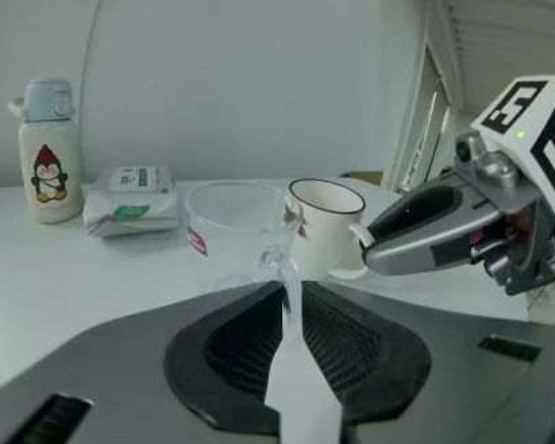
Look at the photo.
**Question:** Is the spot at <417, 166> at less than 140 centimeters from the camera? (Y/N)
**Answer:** N

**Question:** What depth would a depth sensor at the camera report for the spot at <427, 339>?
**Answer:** approximately 5.0 centimeters

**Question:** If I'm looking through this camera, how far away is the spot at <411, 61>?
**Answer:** approximately 109.5 centimeters

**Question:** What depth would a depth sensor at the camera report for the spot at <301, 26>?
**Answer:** approximately 49.6 centimeters

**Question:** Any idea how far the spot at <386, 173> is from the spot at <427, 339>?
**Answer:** approximately 171.7 centimeters

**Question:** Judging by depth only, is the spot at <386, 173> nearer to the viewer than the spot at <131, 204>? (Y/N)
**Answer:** N

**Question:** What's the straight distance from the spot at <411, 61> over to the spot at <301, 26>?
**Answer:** approximately 127.9 centimeters

